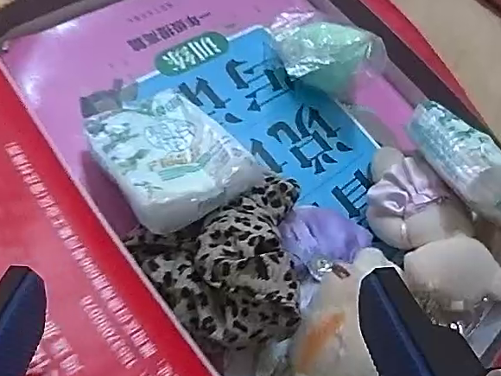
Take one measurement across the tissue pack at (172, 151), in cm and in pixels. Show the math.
Physical size: about 5.5 cm
Edge pixels: (119, 190), (216, 121)
Size in the image = sqrt((216 - 119)^2 + (190 - 121)^2) = 119 px
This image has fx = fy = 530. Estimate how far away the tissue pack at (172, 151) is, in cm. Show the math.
Depth = focal length * physical size / size in the image = 530 * 5.5 / 119 = 24.5 cm
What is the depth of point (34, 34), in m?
0.30
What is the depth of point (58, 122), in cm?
27.6
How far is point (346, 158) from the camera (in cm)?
29.8
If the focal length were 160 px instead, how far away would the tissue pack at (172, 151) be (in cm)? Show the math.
Depth = focal length * physical size / size in the image = 160 * 5.5 / 119 = 7.4 cm
